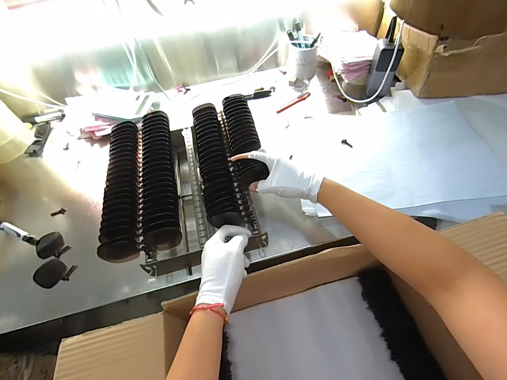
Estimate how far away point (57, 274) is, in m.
0.449
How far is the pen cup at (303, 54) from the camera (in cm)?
73.9
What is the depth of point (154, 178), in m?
0.426
